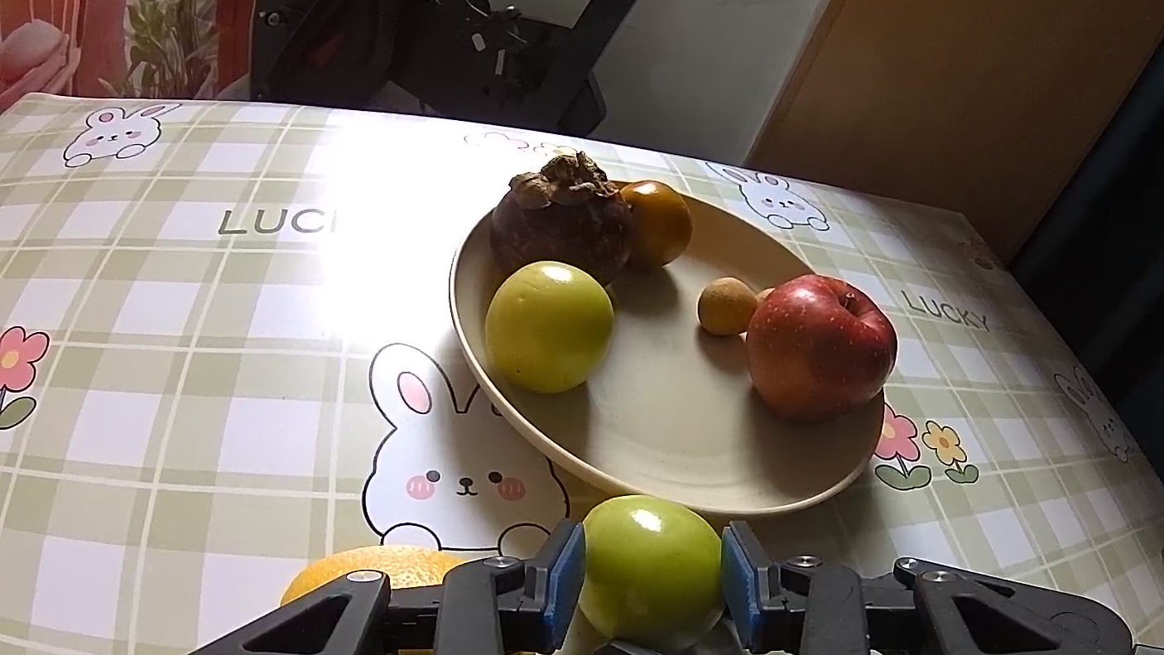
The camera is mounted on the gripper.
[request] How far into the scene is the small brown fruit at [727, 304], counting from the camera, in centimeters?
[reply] Estimated at 28 centimeters.
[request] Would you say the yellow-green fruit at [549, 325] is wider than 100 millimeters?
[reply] No.
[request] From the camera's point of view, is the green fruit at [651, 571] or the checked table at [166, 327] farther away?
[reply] The checked table, I'd say.
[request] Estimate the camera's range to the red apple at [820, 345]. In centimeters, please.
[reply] It's roughly 23 centimeters from the lens.
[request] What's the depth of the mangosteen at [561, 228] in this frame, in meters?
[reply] Close to 0.23 meters.
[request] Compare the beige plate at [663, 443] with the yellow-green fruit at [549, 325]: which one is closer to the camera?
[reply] Going with the yellow-green fruit.
